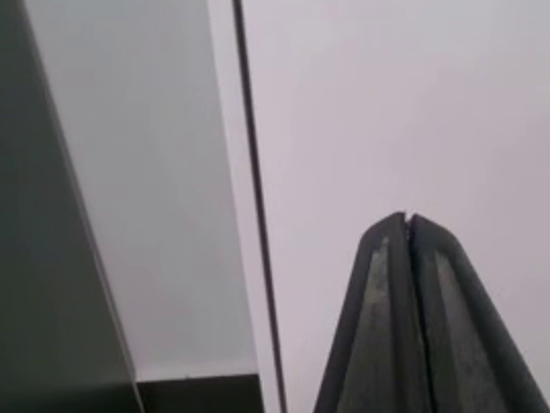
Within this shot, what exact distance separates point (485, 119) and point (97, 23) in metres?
0.343

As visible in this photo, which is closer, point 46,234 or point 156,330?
point 46,234

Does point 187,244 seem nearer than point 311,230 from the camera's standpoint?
No

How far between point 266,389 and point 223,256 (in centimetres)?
28.7

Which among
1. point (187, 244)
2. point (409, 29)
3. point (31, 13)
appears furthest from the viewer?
point (187, 244)

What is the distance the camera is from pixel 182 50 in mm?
535

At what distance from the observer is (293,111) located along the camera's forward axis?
0.274 metres

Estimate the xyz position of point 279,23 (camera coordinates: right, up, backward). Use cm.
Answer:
(0.2, 6.6, -25.4)

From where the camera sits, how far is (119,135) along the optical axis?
57.7cm

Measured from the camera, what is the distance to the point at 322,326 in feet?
1.118

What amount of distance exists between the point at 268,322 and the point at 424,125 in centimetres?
12.6

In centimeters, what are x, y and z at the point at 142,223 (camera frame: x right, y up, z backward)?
(-11.8, -1.7, -62.7)

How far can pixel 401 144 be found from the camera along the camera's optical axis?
0.284 metres

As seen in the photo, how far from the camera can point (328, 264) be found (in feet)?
1.047

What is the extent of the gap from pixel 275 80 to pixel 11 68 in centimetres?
28.9

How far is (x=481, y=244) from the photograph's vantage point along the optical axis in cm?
31.5

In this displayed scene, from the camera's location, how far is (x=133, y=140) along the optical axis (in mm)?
579

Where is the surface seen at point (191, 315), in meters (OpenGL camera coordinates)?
(-0.084, -0.111, -0.691)

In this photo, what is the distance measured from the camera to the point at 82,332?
1.935ft

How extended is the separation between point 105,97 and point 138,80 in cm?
3.0

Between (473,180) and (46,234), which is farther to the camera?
(46,234)

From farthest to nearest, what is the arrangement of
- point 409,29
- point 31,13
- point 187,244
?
point 187,244 → point 31,13 → point 409,29

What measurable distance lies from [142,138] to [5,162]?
0.129 metres
